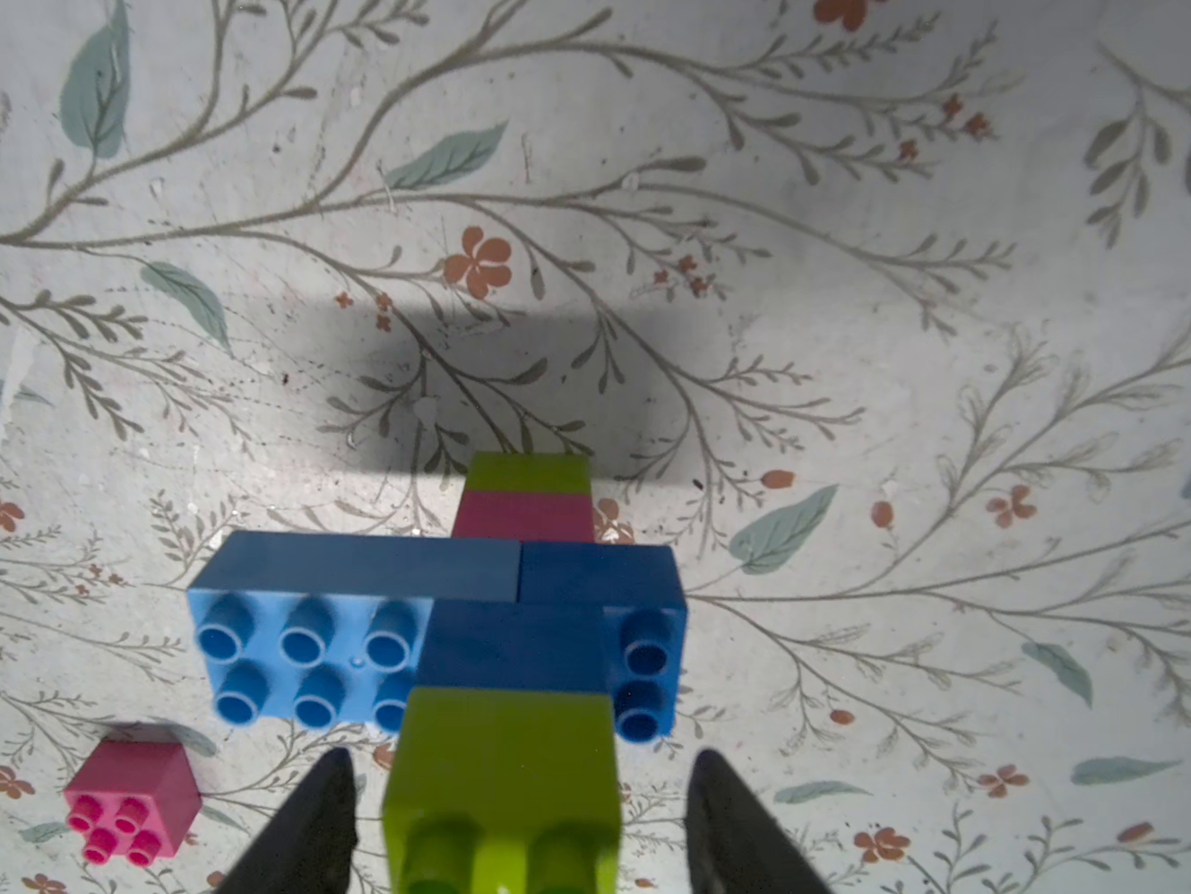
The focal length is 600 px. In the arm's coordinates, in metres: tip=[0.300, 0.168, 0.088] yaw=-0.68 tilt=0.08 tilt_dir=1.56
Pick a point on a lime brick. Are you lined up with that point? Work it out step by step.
Lime brick: pixel (503, 779)
Going straight down, the gripper lands at: (531, 782)
Gap right in the image: about -0.004 m
Gap up in the image: about 0.014 m
Image right, in the arm's axes = (cos(yaw), sin(yaw)) = (cos(-0.68), sin(-0.68)) = (0.778, -0.629)
Image up, in the arm's axes = (-sin(yaw), cos(yaw)) = (0.629, 0.778)
Move = gap right * image right + gap up * image up = -0.004 * (0.778, -0.629) + 0.014 * (0.629, 0.778) = (0.006, 0.013) m
Goal = tip + move = (0.300, 0.168) + (0.006, 0.013) = (0.306, 0.181) m
Distance to move = sqrt(0.006^2 + 0.013^2) = 0.014 m
Lined up (within 0.02 m)? 0.014 < 0.02, so yes
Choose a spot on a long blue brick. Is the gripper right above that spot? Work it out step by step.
Long blue brick: pixel (307, 649)
Going straight down, the gripper lands at: (531, 782)
Gap right in the image: about -0.044 m
Gap up in the image: about 0.005 m
Image right, in the arm's axes = (cos(yaw), sin(yaw)) = (cos(-0.68), sin(-0.68)) = (0.778, -0.629)
Image up, in the arm's axes = (-sin(yaw), cos(yaw)) = (0.629, 0.778)
Move = gap right * image right + gap up * image up = -0.044 * (0.778, -0.629) + 0.005 * (0.629, 0.778) = (-0.031, 0.032) m
Goal = tip + move = (0.300, 0.168) + (-0.031, 0.032) = (0.269, 0.200) m
Distance to move = sqrt((-0.031)^2 + 0.032^2) = 0.045 m
Lined up (within 0.02 m)? 0.045 >= 0.02, so no
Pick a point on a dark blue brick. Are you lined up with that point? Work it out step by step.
Dark blue brick: pixel (512, 658)
Going straight down, the gripper lands at: (531, 782)
Gap right in the image: about -0.004 m
Gap up in the image: about 0.015 m
Image right, in the arm's axes = (cos(yaw), sin(yaw)) = (cos(-0.68), sin(-0.68)) = (0.778, -0.629)
Image up, in the arm's axes = (-sin(yaw), cos(yaw)) = (0.629, 0.778)
Move = gap right * image right + gap up * image up = -0.004 * (0.778, -0.629) + 0.015 * (0.629, 0.778) = (0.006, 0.014) m
Goal = tip + move = (0.300, 0.168) + (0.006, 0.014) = (0.306, 0.182) m
Distance to move = sqrt(0.006^2 + 0.014^2) = 0.015 m
Lined up (within 0.02 m)? 0.015 < 0.02, so yes
